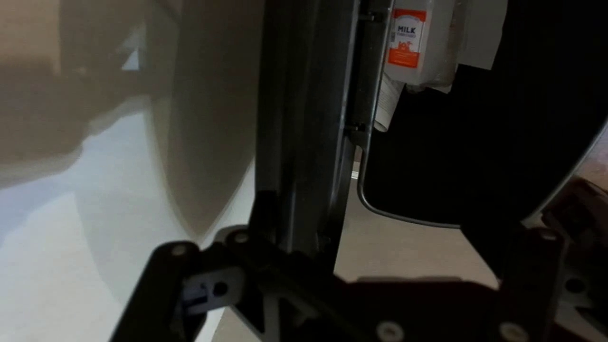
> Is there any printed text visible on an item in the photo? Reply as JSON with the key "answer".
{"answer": "yes"}
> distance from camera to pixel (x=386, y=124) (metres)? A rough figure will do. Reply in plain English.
Pixel (x=386, y=124) appears at a camera distance of 0.71 metres.
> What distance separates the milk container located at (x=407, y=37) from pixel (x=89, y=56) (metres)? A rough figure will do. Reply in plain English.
distance from the milk container located at (x=407, y=37) to pixel (x=89, y=56) is roughly 0.62 metres
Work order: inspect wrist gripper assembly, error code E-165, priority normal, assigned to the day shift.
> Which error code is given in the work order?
Error code E-165
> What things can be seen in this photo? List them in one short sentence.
A milk container, a dark bin-like object, some white paper-like items, a pale surface with shadows and parts of a black gripper are in view.
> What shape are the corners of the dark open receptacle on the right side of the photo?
The corners are rounded.
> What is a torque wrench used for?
It is used to tighten a bolt or nut to a specific torque.
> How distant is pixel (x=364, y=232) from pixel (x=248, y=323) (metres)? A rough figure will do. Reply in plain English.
Taking depth into account, pixel (x=248, y=323) and pixel (x=364, y=232) are 0.72 metres apart.
